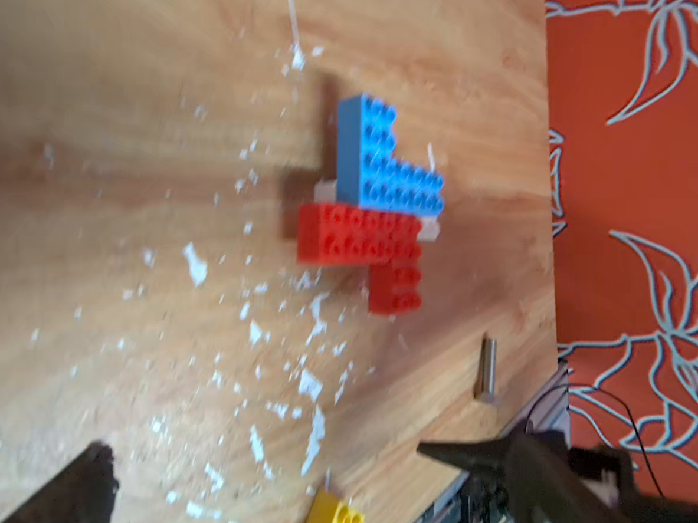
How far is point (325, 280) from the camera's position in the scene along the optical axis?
0.266 metres

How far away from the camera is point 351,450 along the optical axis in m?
0.291

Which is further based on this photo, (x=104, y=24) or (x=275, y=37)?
(x=275, y=37)

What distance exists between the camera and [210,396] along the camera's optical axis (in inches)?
7.95

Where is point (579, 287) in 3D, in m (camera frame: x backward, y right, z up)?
(-0.708, 0.368, -0.037)

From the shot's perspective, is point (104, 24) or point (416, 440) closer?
point (104, 24)

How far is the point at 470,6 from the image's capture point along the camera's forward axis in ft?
1.417

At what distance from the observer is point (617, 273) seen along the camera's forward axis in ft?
2.216

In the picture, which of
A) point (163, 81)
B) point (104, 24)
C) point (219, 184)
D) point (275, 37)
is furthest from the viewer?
point (275, 37)

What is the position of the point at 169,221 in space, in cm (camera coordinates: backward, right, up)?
(-18.1, -8.7, 1.8)

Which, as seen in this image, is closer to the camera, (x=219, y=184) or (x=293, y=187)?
(x=219, y=184)

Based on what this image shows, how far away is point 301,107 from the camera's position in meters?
0.246

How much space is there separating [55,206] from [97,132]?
0.034 m

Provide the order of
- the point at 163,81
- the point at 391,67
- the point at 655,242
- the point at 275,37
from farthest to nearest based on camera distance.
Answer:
the point at 655,242 → the point at 391,67 → the point at 275,37 → the point at 163,81

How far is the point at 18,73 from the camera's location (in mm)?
132

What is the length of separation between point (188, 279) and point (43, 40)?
11.1 centimetres

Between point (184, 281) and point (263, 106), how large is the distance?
0.105m

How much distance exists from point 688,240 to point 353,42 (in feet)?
1.918

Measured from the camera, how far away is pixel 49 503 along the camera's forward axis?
70 mm

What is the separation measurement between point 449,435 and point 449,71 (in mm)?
331

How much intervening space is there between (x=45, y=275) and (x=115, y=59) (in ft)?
0.302

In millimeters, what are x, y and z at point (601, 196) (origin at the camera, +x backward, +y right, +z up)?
(-674, 386, 98)

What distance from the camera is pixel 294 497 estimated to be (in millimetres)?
249
